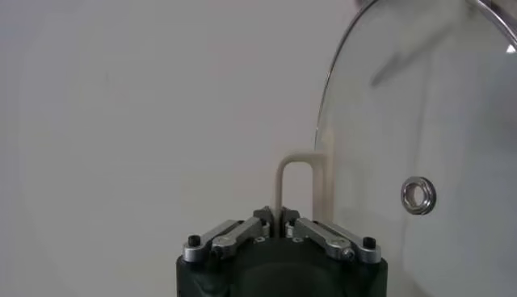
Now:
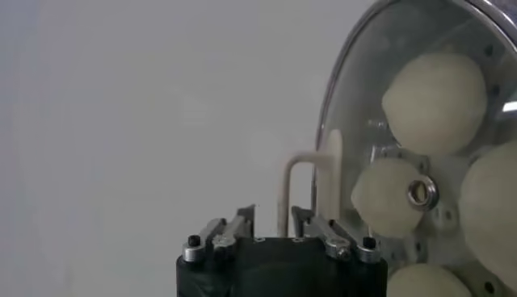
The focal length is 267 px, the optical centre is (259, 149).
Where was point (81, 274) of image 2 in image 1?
[126, 86]
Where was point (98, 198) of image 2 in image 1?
[144, 19]
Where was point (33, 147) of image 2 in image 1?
out of view
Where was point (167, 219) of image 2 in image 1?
[206, 43]
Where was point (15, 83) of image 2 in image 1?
out of view
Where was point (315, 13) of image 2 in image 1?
out of view
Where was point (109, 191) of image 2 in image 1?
[154, 13]
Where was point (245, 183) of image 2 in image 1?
[279, 16]
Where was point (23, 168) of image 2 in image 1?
out of view
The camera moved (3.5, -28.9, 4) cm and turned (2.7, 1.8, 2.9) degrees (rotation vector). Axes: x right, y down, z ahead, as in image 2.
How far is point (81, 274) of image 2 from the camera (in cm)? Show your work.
In image 1: (126, 86)
Lens distortion: small
Without the rotation = (126, 86) rotated by (-2.7, -1.8, -2.9) degrees = (114, 105)
Disparity in y = 105 - 274 = -169 px
Pixels from centre = 105 - 149 = -44 px
Depth = (focal length * move down - pixels from centre * move ahead) / disparity = (267 * (-28.9) - (-44) * 4) / (-169) = (-7716.3 - (-176)) / (-169) = -7540.3 / (-169) = 44.6 cm
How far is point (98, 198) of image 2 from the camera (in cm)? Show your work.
In image 1: (144, 19)
Lens distortion: small
Without the rotation = (144, 19) rotated by (-2.7, -1.8, -2.9) degrees = (130, 39)
Disparity in y = 39 - 198 = -159 px
Pixels from centre = 39 - 149 = -110 px
Depth = (focal length * move down - pixels from centre * move ahead) / disparity = (267 * (-28.9) - (-110) * 4) / (-159) = (-7716.3 - (-440)) / (-159) = -7276.3 / (-159) = 45.8 cm
